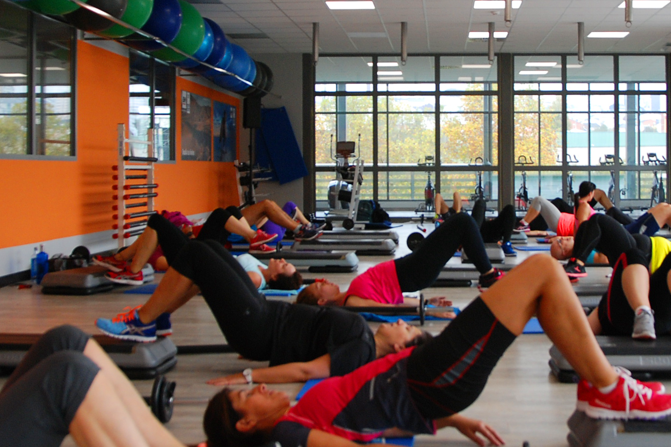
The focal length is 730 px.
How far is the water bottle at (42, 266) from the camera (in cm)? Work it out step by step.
Opposite edges: (41, 244), (40, 282)
Physical size ≈ 31.8 cm
Size in pixels = √((41 - 40)² + (282 - 244)²) = 38 px
Distance from the camera = focal length · physical size / size in pixels = 730 · 31.8 / 38 = 610.9 cm
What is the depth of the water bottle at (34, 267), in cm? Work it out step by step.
Opposite edges: (34, 246), (34, 283)
Physical size ≈ 30.7 cm
Size in pixels = 283 - 246 = 37 px
Distance from the camera = focal length · physical size / size in pixels = 730 · 30.7 / 37 = 605.7 cm
